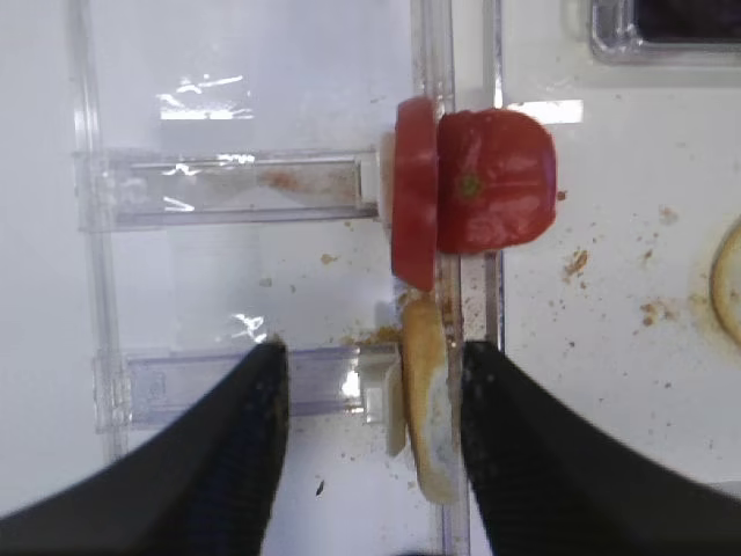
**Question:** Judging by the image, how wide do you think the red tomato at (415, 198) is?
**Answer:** ~0.016 metres

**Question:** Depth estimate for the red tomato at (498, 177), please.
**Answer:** ~0.239 metres

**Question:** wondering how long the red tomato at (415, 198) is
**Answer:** ~0.077 metres

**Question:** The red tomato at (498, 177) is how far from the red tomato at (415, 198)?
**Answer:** ~0.044 metres

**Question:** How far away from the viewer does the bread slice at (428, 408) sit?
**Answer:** ~0.213 metres

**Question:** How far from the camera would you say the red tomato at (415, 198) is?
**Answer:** ~0.218 metres

